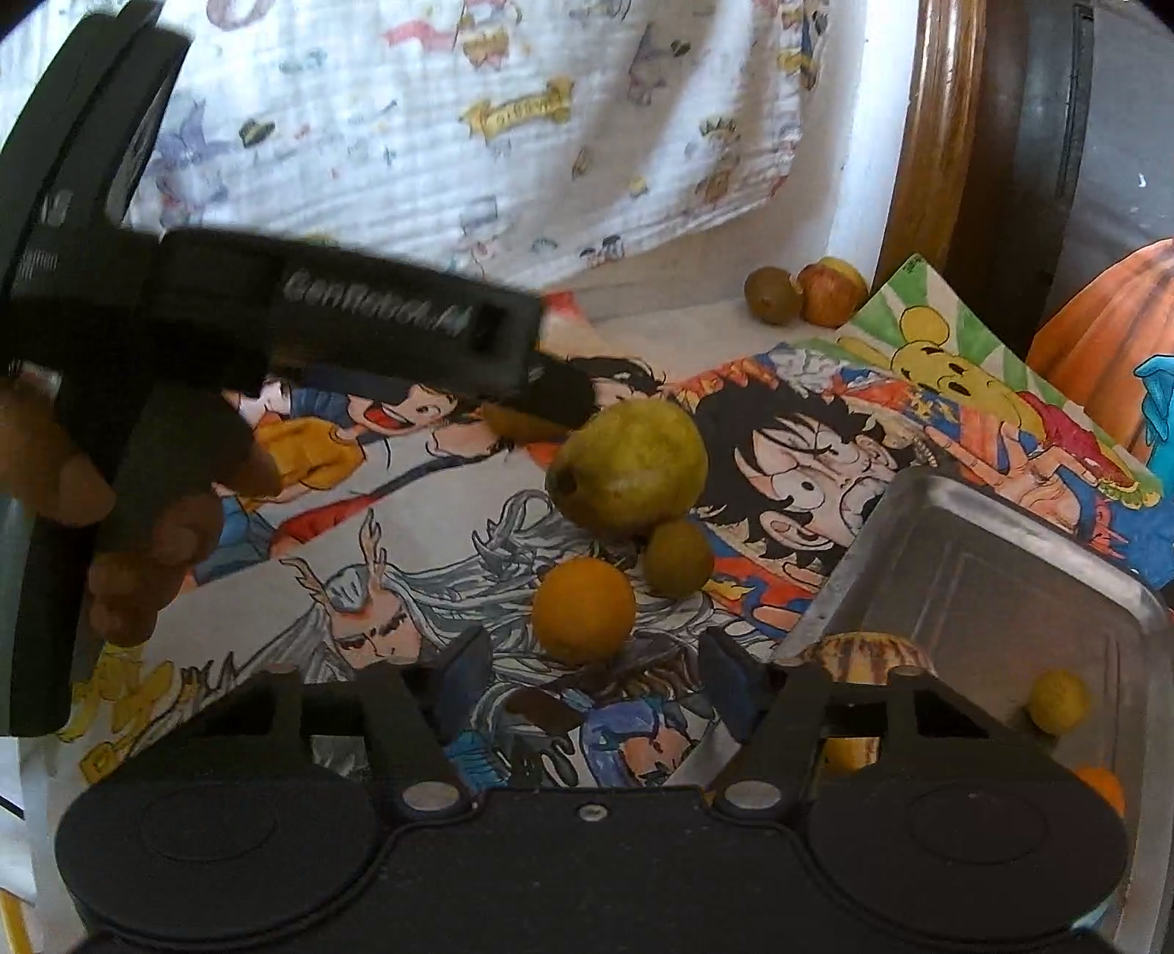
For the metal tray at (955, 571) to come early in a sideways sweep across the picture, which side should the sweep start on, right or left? Right.
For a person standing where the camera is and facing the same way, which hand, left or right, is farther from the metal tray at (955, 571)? Left.
